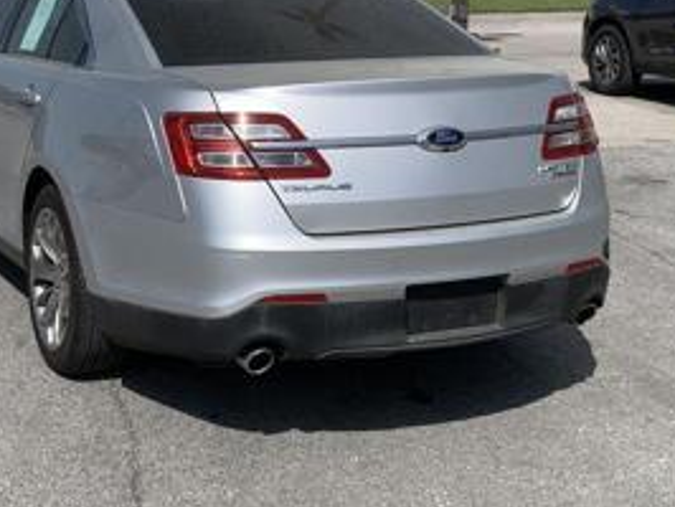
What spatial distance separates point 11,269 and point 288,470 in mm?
2485

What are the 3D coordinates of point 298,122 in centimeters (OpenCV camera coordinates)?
(-12, -40, 372)

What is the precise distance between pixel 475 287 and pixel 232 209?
32.8 inches

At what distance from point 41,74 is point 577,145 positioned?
6.79 ft

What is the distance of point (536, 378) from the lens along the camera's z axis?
4703 mm

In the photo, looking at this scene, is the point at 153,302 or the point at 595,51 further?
the point at 595,51

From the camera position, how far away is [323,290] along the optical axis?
12.2 feet

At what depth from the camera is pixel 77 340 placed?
14.1 feet

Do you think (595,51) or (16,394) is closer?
(16,394)

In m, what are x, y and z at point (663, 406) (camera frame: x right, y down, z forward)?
(1.14, 0.53, 4.52)

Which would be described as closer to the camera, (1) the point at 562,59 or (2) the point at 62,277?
(2) the point at 62,277

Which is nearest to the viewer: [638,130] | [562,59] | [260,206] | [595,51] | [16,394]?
[260,206]

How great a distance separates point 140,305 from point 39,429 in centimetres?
58

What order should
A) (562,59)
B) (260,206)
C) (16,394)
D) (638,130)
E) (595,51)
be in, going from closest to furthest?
(260,206), (16,394), (638,130), (595,51), (562,59)

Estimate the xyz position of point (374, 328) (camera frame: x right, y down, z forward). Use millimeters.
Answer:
(109, 226, 3806)

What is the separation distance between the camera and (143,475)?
12.4 feet

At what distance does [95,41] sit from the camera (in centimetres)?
445

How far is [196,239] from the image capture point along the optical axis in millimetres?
3692

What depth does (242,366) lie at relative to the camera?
377cm

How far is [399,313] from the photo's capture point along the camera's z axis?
12.6ft

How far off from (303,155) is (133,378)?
1305 mm

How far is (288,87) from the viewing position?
12.3 ft

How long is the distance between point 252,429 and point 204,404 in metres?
0.28
